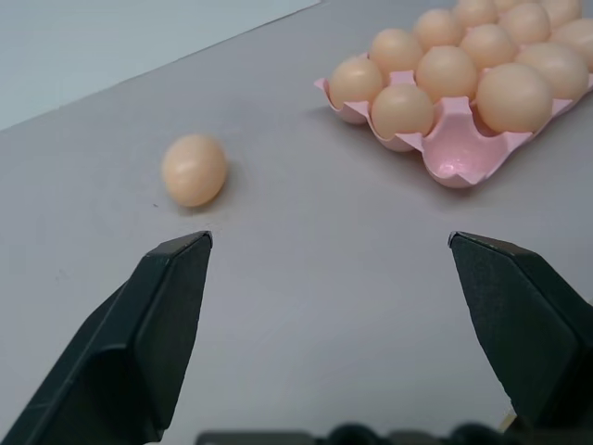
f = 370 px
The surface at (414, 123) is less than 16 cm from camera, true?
no
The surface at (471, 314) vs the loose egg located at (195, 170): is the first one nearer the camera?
yes
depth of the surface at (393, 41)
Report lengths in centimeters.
roughly 25.8 cm
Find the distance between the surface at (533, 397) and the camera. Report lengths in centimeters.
roughly 6.8 cm
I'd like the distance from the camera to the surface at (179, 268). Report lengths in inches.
roughly 3.0 in
